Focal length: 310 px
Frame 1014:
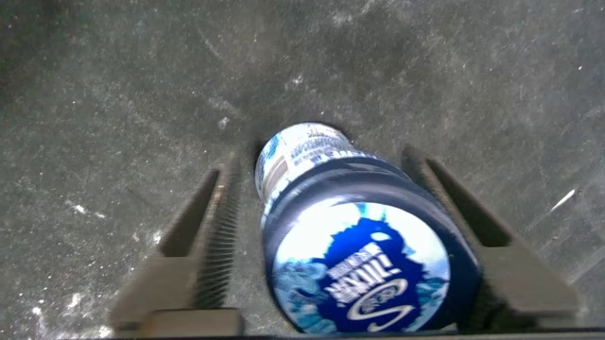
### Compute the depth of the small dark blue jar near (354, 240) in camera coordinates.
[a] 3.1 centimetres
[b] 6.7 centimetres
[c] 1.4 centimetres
[b] 6.7 centimetres

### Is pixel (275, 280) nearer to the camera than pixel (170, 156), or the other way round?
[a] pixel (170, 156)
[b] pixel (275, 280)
[b] pixel (275, 280)

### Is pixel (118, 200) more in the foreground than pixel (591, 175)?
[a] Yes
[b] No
[a] Yes

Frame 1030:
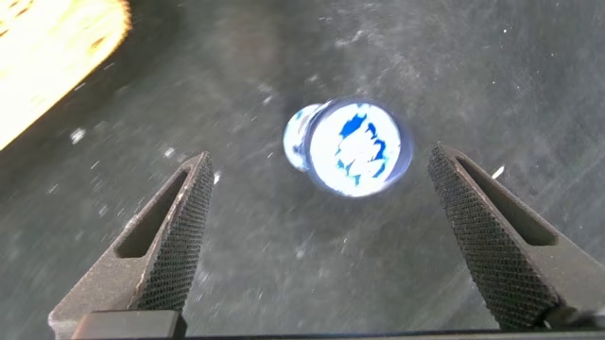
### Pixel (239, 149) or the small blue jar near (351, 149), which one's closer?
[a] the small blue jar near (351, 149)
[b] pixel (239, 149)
[a] the small blue jar near (351, 149)

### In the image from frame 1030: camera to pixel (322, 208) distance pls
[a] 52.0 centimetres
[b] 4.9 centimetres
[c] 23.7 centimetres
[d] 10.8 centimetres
[c] 23.7 centimetres

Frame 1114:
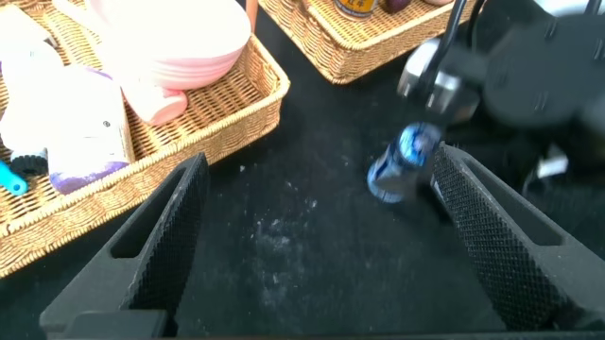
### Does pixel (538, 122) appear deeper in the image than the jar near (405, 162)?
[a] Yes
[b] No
[b] No

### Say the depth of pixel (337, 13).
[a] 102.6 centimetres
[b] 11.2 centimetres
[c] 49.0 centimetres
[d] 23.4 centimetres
[c] 49.0 centimetres

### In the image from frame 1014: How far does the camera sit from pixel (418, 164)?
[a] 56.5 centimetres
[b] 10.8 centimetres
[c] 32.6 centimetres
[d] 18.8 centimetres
[b] 10.8 centimetres

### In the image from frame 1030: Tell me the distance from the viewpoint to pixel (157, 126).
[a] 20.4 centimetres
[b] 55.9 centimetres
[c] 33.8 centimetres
[a] 20.4 centimetres

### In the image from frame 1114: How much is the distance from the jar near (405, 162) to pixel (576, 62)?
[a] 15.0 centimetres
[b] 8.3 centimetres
[a] 15.0 centimetres

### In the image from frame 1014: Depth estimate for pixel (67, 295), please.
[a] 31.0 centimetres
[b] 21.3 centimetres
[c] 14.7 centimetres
[c] 14.7 centimetres

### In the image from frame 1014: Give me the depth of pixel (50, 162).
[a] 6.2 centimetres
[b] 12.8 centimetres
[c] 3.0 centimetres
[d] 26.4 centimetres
[b] 12.8 centimetres

